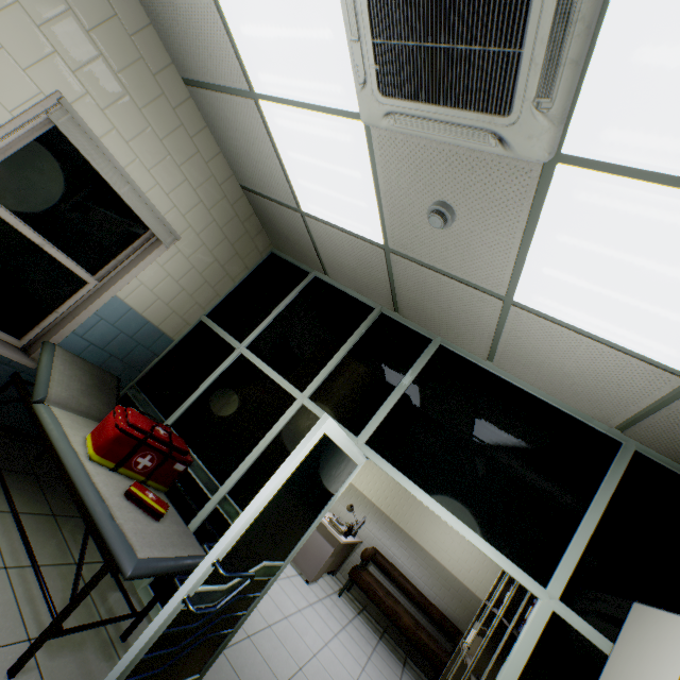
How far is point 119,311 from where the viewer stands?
339 cm

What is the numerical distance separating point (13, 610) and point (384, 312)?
3.38 metres

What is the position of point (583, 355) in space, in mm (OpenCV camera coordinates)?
(1551, 98, 2162)

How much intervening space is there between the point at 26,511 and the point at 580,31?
13.7 ft

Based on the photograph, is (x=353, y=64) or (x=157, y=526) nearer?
(x=353, y=64)

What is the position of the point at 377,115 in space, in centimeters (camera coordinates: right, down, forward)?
(19, -115, 173)

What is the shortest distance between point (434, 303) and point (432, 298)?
69 millimetres

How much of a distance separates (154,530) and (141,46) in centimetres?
348

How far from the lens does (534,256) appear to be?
72.3 inches

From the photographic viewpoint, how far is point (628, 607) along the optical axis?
2.09 metres

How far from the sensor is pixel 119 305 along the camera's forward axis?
3.36 metres

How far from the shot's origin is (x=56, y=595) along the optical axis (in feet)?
7.29

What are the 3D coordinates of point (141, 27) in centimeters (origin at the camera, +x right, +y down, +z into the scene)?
(-147, -232, 252)

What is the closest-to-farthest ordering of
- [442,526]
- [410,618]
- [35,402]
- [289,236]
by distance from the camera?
1. [35,402]
2. [289,236]
3. [410,618]
4. [442,526]

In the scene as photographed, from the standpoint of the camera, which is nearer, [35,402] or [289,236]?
[35,402]

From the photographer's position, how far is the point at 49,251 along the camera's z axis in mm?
2832

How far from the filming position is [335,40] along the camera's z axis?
1.65 m

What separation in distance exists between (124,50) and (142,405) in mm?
3139

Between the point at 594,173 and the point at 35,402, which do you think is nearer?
the point at 594,173

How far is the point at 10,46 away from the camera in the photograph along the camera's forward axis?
2.11 m

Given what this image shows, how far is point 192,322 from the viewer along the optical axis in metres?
4.11

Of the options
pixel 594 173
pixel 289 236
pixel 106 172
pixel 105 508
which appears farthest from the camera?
pixel 289 236

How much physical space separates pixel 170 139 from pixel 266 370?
7.45 feet
